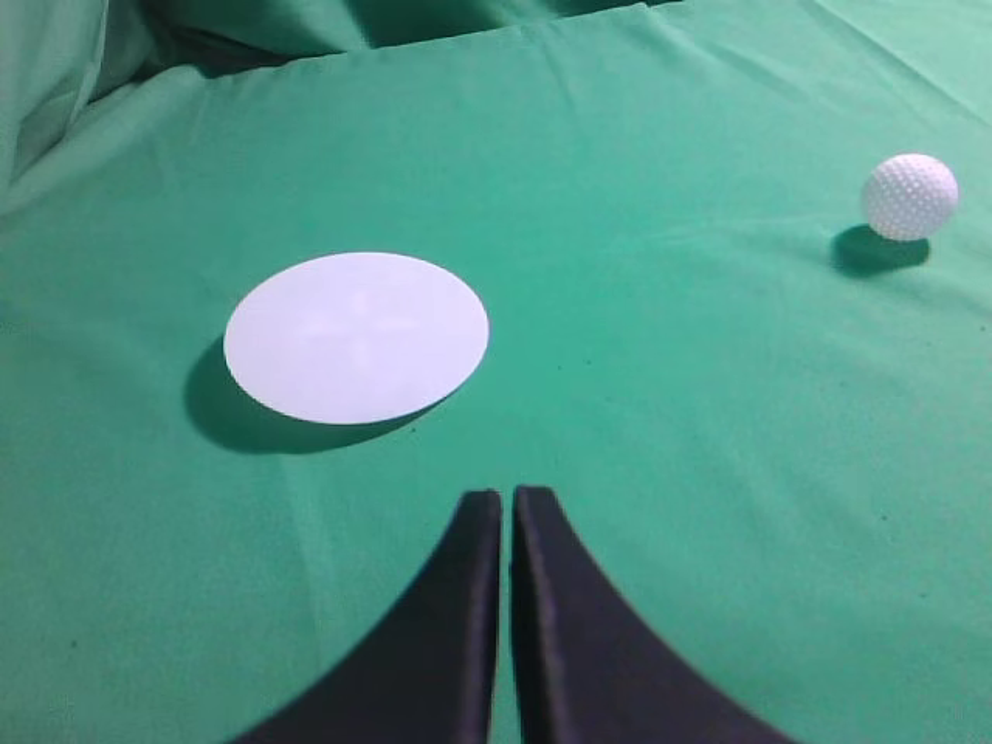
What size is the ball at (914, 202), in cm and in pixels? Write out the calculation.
True size ≈ 3.8 cm
Opposite edges: (878, 166), (939, 227)
Size in the image = sqrt((939 - 878)^2 + (227 - 166)^2) = 86 px
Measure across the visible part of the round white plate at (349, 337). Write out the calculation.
True size ≈ 11.8 cm
Opposite edges: (225, 338), (487, 338)
Size in the image = 487 - 225 = 262 px
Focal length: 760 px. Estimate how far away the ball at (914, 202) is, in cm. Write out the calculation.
Distance from the camera = focal length * true size / size in the image = 760 * 3.8 / 86 = 33.6 cm
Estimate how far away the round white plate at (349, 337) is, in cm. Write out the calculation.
Distance from the camera = focal length * true size / size in the image = 760 * 11.8 / 262 = 34.2 cm
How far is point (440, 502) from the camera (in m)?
0.28
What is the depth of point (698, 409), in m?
0.30
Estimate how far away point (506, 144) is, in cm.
49.4
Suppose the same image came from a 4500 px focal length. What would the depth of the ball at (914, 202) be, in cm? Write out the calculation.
Distance from the camera = focal length * true size / size in the image = 4500 * 3.8 / 86 = 198.8 cm
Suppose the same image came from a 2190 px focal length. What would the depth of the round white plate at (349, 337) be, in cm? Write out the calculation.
Distance from the camera = focal length * true size / size in the image = 2190 * 11.8 / 262 = 98.6 cm
